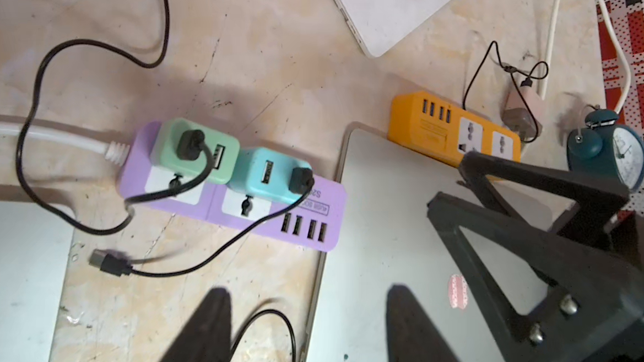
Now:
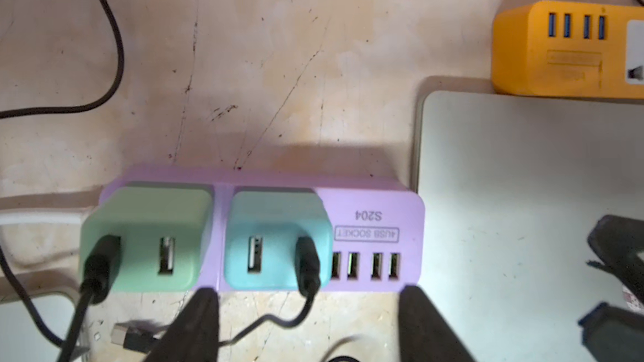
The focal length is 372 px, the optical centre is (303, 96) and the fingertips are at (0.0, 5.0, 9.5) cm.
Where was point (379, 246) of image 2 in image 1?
[315, 215]
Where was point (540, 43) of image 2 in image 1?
[418, 114]
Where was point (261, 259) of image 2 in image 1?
[269, 177]
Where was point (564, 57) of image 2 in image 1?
[429, 126]
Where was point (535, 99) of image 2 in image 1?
[410, 150]
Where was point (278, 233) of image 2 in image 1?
[282, 163]
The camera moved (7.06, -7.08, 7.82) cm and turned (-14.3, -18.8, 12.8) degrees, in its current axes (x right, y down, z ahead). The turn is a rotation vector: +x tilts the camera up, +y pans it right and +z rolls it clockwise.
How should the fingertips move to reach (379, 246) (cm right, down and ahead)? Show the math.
In image 1: (315, 215)
Lens distortion: small
Corrected for the turn = (315, 215) rotated by (14.3, 18.8, -12.8) degrees = (456, 104)
Parallax in y = 104 − 246 = -142 px
Pixels from centre = 104 − 96 = 8 px
Depth = (focal length × move down − pixels from centre × move ahead) ÷ parallax = (372 × (-7.08) − 8 × 7.82) ÷ (-142) = (-2633.76 − 62.56) ÷ (-142) = -2696.32 ÷ (-142) = 19.0 cm
Right of the camera ≈ 3.8 cm
Down from the camera ≈ 7.1 cm
Offset = (right, down, depth) − fingertips = (3.8, 7.1, 19.0) − (0.0, 5.0, 9.5) = (3.8, 2.1, 9.5) cm
Would closing now pinch that exact spot? no
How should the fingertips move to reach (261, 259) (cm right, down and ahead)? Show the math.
In image 1: (269, 177)
Lens distortion: small
Corrected for the turn = (269, 177) rotated by (14.3, 18.8, -12.8) degrees = (401, 75)
Parallax in y = 75 − 259 = -184 px
Pixels from centre = 75 − 96 = -21 px
Depth = (focal length × move down − pixels from centre × move ahead) ÷ parallax = (372 × (-7.08) − (-21) × 7.82) ÷ (-184) = (-2633.76 − (-164.22)) ÷ (-184) = -2469.54 ÷ (-184) = 13.4 cm
Right of the camera ≈ -1.5 cm
Down from the camera ≈ 5.5 cm
Offset = (right, down, depth) − fingertips = (-1.5, 5.5, 13.4) − (0.0, 5.0, 9.5) = (-1.5, 0.5, 3.9) cm
Would closing now pinch that exact spot? no
